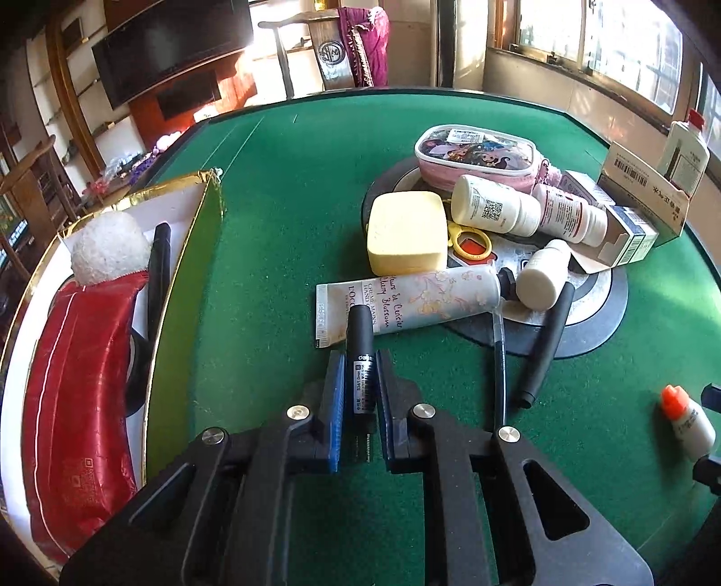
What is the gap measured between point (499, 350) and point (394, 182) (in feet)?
0.522

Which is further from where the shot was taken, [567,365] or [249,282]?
[249,282]

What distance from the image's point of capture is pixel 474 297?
128mm

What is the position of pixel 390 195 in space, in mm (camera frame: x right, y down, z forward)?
(22, -65, 175)

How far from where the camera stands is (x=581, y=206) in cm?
13.9

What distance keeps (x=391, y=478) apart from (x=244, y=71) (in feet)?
7.420

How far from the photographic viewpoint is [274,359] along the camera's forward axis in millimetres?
135

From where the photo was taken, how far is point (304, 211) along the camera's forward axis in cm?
20.6

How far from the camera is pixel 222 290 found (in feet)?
0.542

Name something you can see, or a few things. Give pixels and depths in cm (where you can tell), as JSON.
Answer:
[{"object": "green table", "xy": [280, 189], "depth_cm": 22.9}, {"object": "yellow case", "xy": [406, 235], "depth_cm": 14.9}, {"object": "white ball", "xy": [108, 248]}, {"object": "pink pouch", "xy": [482, 158], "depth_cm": 16.8}, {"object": "black pen", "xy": [361, 361], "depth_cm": 11.7}, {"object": "open gold-edged box", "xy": [180, 280], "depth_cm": 12.9}]

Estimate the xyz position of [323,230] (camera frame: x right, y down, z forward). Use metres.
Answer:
(-0.023, -0.045, 0.190)

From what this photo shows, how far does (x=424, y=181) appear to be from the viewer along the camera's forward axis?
21.7 centimetres

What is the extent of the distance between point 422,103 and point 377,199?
346 mm

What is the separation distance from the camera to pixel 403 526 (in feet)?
0.277

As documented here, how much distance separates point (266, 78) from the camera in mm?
1471

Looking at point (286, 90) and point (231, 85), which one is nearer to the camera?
point (286, 90)

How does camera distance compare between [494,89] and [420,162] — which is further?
[494,89]

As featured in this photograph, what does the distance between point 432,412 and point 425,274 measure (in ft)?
0.255
